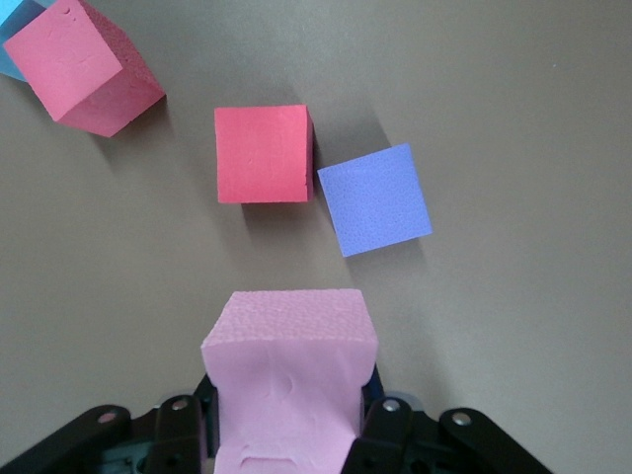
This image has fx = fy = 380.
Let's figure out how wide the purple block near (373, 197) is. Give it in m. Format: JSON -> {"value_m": 0.060}
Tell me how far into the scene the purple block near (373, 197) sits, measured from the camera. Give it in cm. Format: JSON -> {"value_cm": 24.8}
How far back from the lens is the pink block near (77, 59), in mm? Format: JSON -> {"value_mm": 247}
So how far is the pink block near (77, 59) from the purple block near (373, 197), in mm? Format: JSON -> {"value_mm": 212}
